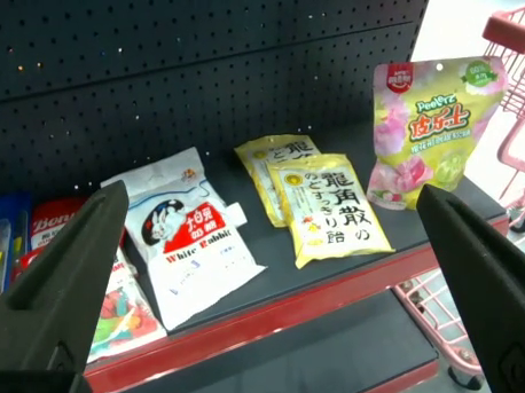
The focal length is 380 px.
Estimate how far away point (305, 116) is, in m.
0.656
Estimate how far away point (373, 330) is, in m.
0.850
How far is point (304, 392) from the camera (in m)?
0.768
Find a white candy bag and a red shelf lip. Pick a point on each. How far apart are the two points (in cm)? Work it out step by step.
White candy bag: at (182, 233), depth ≈ 47.2 cm
Red shelf lip: at (185, 348), depth ≈ 43.6 cm
Difference in the image plane ≈ 13.3 cm
Depth difference = 47.2 − 43.6 = 3.6 cm
Distance = √(difference in the image plane² + depth difference²) = √(13.3² + 3.6²) = 13.8 cm
